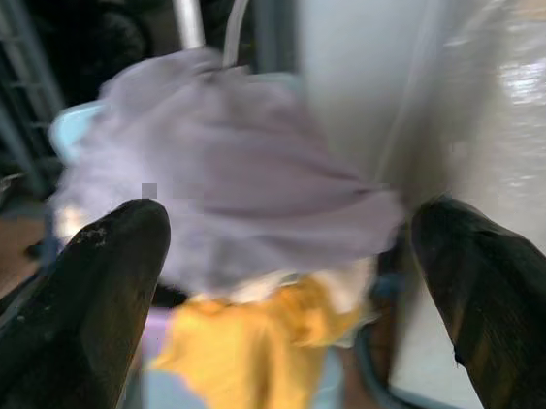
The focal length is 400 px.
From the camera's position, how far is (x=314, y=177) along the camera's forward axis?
0.942 ft

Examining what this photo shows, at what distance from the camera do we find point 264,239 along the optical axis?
23.6 centimetres

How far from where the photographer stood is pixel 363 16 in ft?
2.768

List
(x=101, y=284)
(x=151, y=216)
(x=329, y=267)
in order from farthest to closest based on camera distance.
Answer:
(x=329, y=267)
(x=151, y=216)
(x=101, y=284)

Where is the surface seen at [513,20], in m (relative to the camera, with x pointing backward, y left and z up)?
(-0.291, -0.178, 0.136)

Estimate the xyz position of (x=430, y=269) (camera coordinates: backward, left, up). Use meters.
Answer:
(-0.094, -0.037, -0.015)

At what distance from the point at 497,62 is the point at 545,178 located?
4.38 inches

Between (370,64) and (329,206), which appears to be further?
(370,64)

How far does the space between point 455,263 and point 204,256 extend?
0.538 feet

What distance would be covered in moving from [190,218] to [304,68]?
792mm

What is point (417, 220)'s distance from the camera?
0.099 m

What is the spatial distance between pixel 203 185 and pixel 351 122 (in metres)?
0.811

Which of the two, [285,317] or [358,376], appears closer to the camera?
[285,317]

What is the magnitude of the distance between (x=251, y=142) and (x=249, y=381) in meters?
0.171

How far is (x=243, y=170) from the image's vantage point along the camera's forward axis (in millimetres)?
258

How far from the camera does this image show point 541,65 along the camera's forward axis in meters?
0.292

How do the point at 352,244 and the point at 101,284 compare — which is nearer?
the point at 101,284

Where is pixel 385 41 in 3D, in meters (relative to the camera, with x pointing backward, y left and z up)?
(-0.857, -0.245, 0.356)

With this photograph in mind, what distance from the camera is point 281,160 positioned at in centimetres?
27.8

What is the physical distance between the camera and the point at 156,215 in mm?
98

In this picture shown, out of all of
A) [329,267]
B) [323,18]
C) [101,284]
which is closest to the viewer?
[101,284]

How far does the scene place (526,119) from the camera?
12.60 inches
